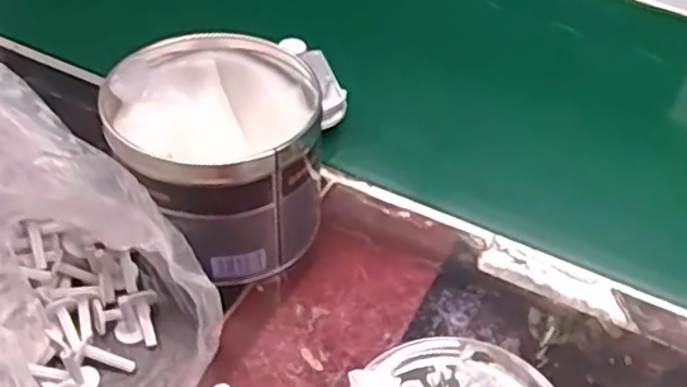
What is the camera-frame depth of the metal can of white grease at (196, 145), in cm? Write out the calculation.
Edges: (215, 33), (217, 286)
True size parallel to the image plane ≈ 16.3 cm
Apparent size = √((217 − 215)² + (286 − 33)²) = 253 px
Focal length ≈ 740 px
Depth = focal length × true size / apparent size = 740 × 16.3 / 253 = 47.7 cm
